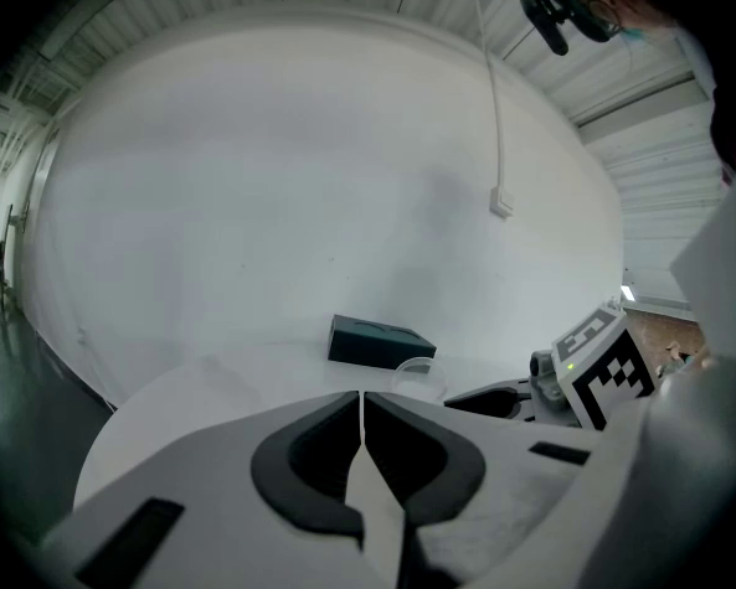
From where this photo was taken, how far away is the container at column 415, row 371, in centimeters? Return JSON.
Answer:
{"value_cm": 40.7}
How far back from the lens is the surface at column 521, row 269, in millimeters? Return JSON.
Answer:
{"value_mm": 618}
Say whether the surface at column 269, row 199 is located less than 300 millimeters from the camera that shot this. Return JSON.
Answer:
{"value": false}
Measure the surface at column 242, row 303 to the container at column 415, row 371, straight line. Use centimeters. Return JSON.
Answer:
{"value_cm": 48.2}
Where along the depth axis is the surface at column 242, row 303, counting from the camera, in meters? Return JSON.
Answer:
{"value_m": 0.455}
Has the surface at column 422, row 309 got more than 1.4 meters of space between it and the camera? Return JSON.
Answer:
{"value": false}
